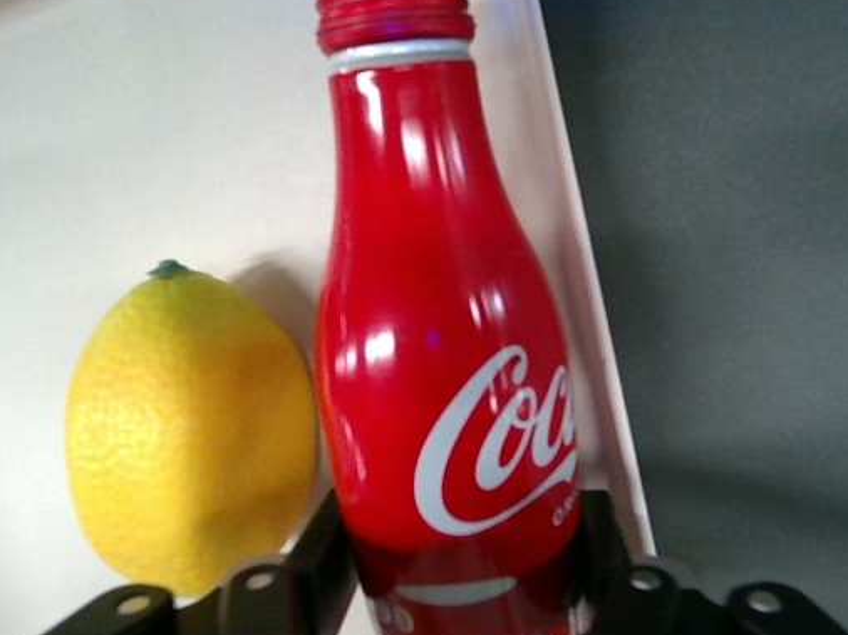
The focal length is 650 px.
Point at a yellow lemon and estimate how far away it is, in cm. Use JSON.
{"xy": [190, 423], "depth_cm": 13.4}
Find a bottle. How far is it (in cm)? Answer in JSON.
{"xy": [434, 349], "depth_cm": 11.3}
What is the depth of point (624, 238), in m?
0.152
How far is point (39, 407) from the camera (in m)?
0.205
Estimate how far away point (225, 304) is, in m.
0.147
